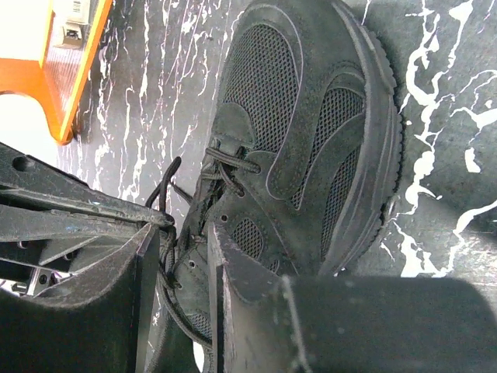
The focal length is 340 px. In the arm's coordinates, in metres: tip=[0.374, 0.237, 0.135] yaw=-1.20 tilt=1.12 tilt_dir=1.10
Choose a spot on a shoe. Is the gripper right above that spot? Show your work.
Shoe: pixel (296, 186)
Where the gripper would land: (246, 217)
Gap right in the image ≈ 0.017 m
Gap up in the image ≈ 0.017 m
Image right, in the arm's axes = (cos(yaw), sin(yaw)) = (cos(-1.20), sin(-1.20)) = (0.362, -0.932)
Image up, in the arm's axes = (-sin(yaw), cos(yaw)) = (0.932, 0.362)
Move = gap right × image right + gap up × image up = 0.017 × (0.362, -0.932) + 0.017 × (0.932, 0.362) = (0.022, -0.010) m
Goal = tip + move = (0.374, 0.237) + (0.022, -0.010) = (0.396, 0.227) m
Distance to move = √(0.022² + (-0.010)²) = 0.024 m
Lined up (within 0.02 m)? 0.024 ≥ 0.02, so no
